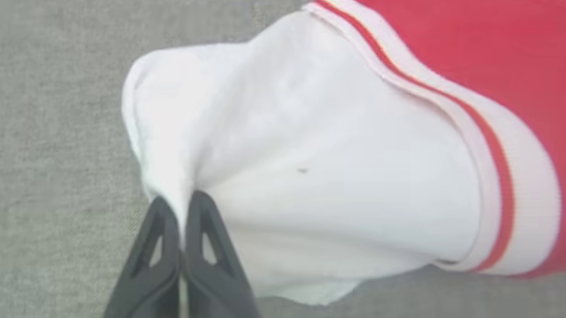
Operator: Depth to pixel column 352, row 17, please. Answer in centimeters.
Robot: 17.3 cm.
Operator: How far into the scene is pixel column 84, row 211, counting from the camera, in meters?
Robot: 0.156 m.
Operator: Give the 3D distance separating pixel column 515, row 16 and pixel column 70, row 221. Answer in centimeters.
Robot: 18.8 cm.
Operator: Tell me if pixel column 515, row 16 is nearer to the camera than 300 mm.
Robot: Yes.
